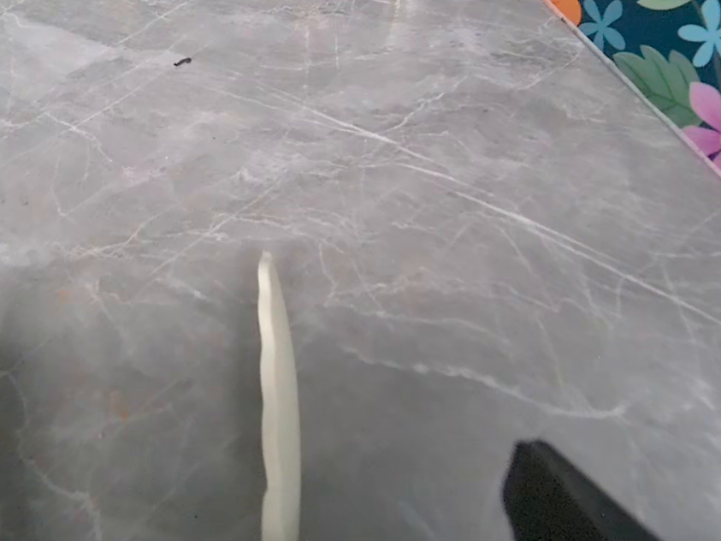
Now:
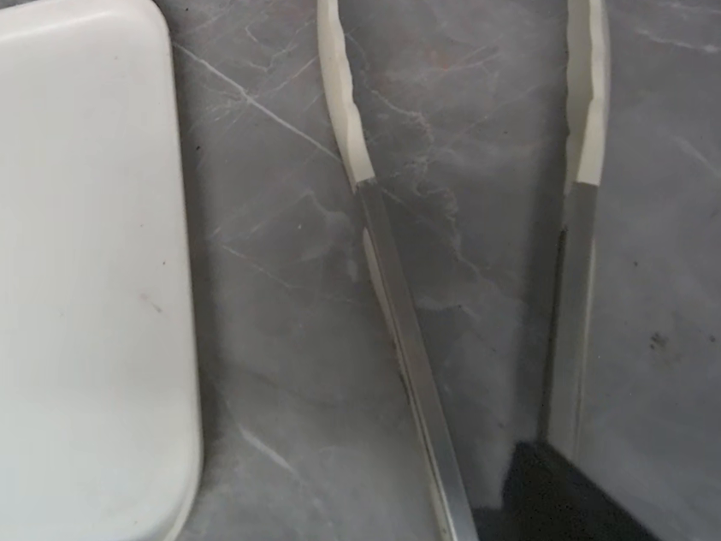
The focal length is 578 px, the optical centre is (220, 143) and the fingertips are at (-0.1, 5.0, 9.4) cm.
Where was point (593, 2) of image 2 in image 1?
[267, 346]
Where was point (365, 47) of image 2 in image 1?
[28, 391]
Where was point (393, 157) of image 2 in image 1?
out of view
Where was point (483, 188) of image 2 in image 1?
out of view
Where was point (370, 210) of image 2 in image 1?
out of view
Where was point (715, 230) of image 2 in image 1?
out of view
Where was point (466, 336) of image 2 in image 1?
out of view
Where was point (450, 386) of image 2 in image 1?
out of view
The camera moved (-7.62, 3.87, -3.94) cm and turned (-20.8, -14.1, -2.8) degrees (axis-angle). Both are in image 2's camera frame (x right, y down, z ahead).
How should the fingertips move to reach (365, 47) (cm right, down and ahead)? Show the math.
In image 1: (28, 391)
Lens distortion: small
Without the rotation = (28, 391) rotated by (20.8, 14.1, 2.8) degrees = (181, 156)
Parallax in x = 181 − 365 = -184 px
Pixels from centre = 181 − 220 = -39 px
Depth = (focal length × move right − pixels from centre × move ahead) / parallax = (578 × (-7.62) − (-39) × (-3.94)) / (-184) = (-4404.36 − 153.66) / (-184) = -4558.02 / (-184) = 24.8 cm
Right of the camera ≈ 6.2 cm
Down from the camera ≈ -3.8 cm
From the fingertips = (right, down, depth) − fingertips = (6.2, -3.8, 24.8) − (-0.1, 5.0, 9.4) = (6.3, -8.8, 15.4) cm
If I closed now, would that point be between the fingertips? no
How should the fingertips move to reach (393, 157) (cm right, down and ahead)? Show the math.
In image 1: out of view, so can't triangulate
Depth ≈ 22.6 cm
Right of the camera = (x − centre x) × depth / focal length = (393 − 220) × 22.6 / 578 = 6.8 cm
Down from the camera = (y − centre y) × depth / focal length = (157 − 143) × 22.6 / 578 = 0.5 cm
From the fingertips = (right, down, depth) − fingertips = (6.8, 0.5, 22.6) − (-0.1, 5.0, 9.4) = (6.9, -4.5, 13.2) cm
If I closed now, would that point be between the fingertips? no
